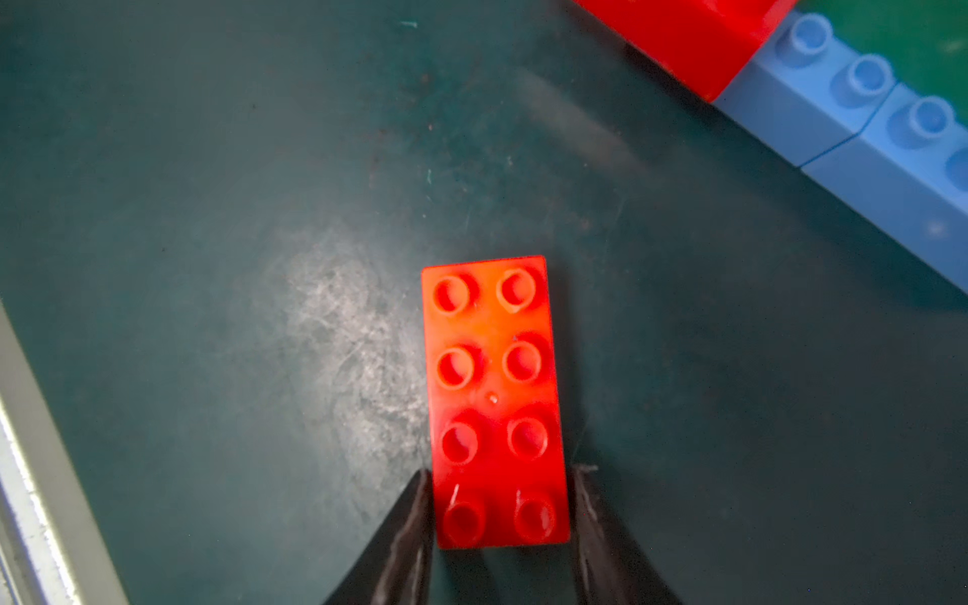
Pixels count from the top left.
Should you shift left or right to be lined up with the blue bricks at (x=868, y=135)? right
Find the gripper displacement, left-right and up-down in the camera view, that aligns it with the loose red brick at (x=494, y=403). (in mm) right by 1 millimeter, up by 27 millimeters
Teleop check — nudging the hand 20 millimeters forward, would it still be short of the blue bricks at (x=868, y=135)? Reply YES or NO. YES
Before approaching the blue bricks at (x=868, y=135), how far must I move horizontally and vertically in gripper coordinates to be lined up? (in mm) right by 94 millimeters / up by 84 millimeters
